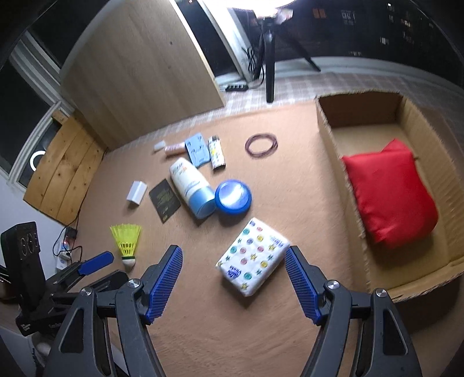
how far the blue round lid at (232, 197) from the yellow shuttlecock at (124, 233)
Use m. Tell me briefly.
I'd say 0.206 meters.
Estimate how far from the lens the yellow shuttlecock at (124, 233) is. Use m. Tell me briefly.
I'd estimate 0.275 meters.
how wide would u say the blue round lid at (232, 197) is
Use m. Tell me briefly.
Around 0.048 meters, I'd say.
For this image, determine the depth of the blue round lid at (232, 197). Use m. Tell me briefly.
0.238 meters.
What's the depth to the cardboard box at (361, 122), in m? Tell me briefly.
The depth is 0.211 meters.
